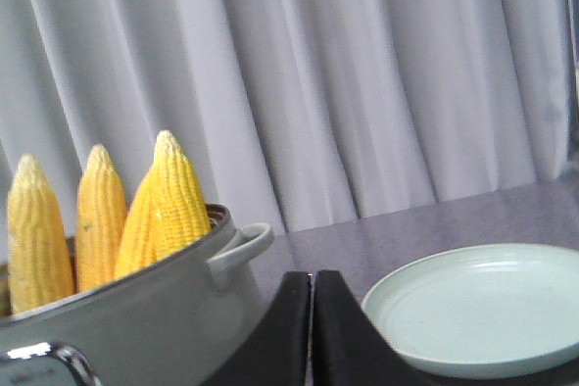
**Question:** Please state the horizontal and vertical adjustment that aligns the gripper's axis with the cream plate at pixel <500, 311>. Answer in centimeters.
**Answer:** Right 15.4 centimeters, down 16.7 centimeters.

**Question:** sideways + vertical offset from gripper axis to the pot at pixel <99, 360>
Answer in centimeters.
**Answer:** Left 12.5 centimeters, down 12.9 centimeters.

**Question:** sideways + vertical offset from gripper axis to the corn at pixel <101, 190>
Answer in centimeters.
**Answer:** Left 19.8 centimeters, down 10.1 centimeters.

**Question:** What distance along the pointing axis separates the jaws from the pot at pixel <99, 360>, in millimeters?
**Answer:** 133 millimeters.

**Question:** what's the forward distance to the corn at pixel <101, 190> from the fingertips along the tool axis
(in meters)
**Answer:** 0.333 meters.

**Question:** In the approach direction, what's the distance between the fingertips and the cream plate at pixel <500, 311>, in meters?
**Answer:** 0.231 meters.

